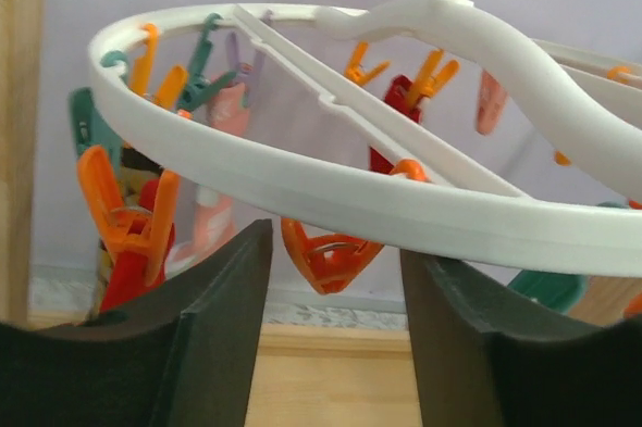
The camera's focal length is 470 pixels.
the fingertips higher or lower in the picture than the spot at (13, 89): lower
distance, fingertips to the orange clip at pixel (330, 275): 1.5 cm
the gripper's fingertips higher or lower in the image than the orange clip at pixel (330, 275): higher
